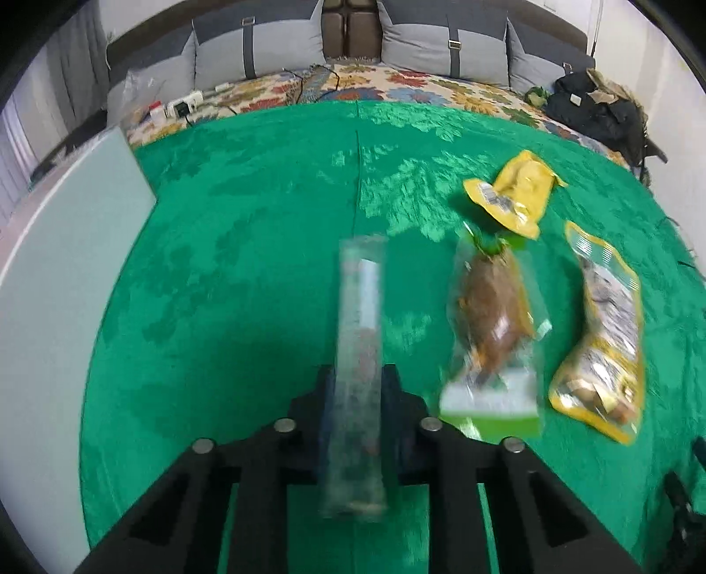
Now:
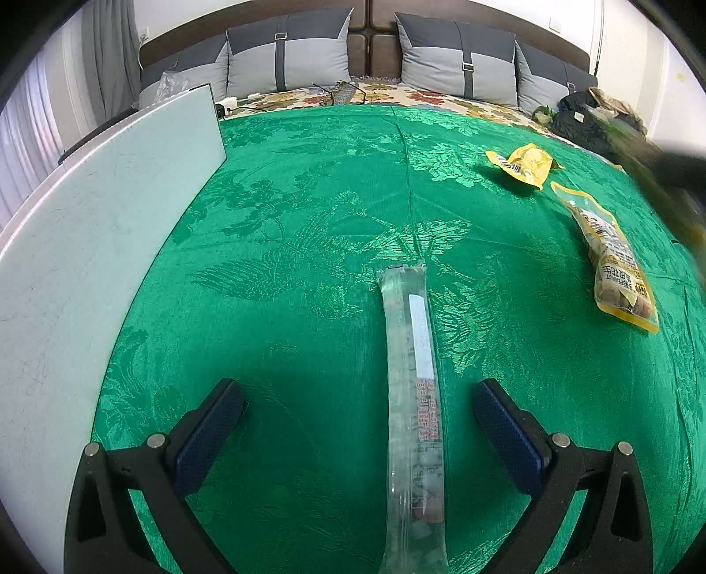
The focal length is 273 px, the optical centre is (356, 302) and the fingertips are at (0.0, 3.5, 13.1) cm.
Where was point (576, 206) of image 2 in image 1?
[588, 258]
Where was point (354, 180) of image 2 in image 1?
[283, 243]
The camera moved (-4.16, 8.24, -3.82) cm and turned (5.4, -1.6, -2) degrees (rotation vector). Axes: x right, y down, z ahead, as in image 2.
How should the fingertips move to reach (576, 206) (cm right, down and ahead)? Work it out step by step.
Match in image 1: (588, 258)
Lens distortion: too large to triangulate
Depth ~ 18.4 cm
Right of the camera ~ 20.9 cm
Down from the camera ~ -9.2 cm
From the fingertips = (right, down, depth) - fingertips = (20.9, -9.2, 18.4) - (0.0, 3.5, 13.1) = (20.9, -12.7, 5.3) cm
Between the fingers? no
